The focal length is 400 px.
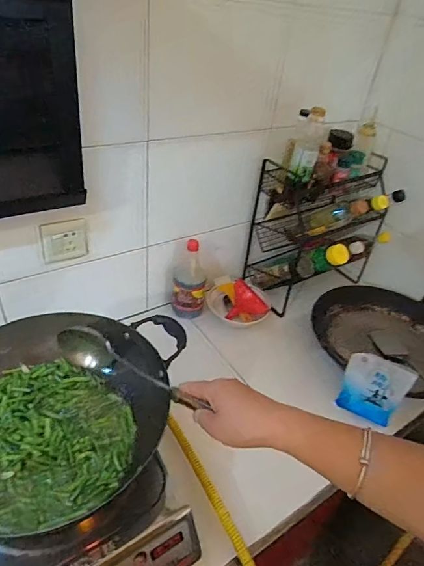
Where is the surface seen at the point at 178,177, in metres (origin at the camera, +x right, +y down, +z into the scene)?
(-0.093, -0.292, 1.103)

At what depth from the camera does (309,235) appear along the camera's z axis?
1.038 m

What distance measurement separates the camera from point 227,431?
43.2 centimetres

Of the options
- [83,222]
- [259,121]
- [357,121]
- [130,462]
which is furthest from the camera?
[357,121]

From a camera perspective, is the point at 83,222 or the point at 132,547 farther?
the point at 83,222

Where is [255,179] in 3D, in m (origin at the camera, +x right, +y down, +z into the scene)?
(0.114, -0.272, 1.050)

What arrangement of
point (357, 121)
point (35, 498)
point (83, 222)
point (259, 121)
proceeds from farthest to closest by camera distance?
1. point (357, 121)
2. point (259, 121)
3. point (83, 222)
4. point (35, 498)

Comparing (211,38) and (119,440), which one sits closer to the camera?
(119,440)

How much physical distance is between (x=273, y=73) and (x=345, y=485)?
835 millimetres

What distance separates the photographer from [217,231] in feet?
3.781

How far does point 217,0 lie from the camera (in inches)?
32.85

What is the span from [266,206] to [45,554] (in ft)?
2.858

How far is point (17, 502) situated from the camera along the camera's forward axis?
503 millimetres

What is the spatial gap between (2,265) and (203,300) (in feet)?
1.550

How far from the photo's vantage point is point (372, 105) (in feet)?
3.667

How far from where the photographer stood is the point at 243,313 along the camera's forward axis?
1.054 meters

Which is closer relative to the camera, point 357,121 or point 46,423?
point 46,423

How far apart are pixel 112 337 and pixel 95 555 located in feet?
1.011

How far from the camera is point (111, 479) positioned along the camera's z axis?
545 millimetres

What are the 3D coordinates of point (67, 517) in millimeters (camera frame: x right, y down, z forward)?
(-180, 291, 494)

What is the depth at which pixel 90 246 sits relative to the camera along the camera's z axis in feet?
2.835

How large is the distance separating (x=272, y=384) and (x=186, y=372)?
0.220m

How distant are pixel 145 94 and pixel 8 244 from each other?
0.386 m
